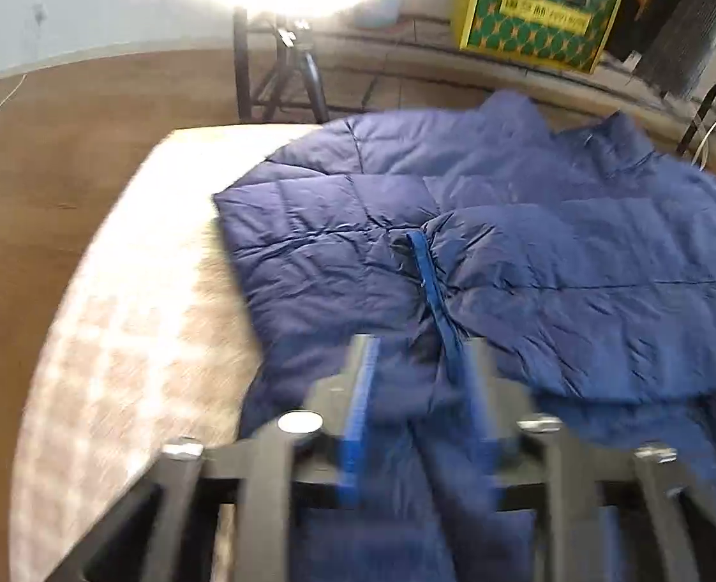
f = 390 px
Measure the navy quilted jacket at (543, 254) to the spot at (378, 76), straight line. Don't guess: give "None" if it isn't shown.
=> About 96.8cm, straight-line.
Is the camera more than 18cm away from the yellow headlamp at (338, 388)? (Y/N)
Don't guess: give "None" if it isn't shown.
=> None
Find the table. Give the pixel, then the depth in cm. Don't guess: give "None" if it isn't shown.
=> (116, 292), 26.8cm
